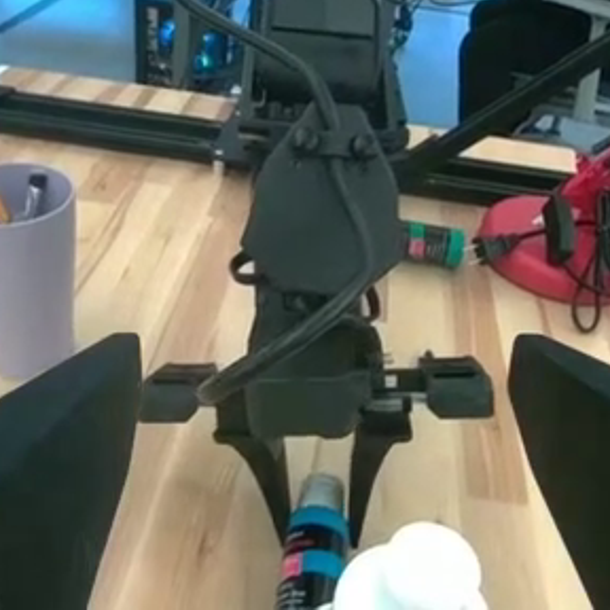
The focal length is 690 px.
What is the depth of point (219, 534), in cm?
37.8
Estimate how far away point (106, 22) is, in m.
3.635
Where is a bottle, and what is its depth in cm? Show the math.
Pixel: (318, 526)
Endpoints: (287, 539), (345, 547)
Span in pixels = √((345 - 287)² + (547 - 539)²) = 59 px
Actual span ≈ 2.9 cm
Depth = focal length · actual span / span in pixels = 690 · 2.9 / 59 = 33.9 cm
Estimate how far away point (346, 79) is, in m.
0.348
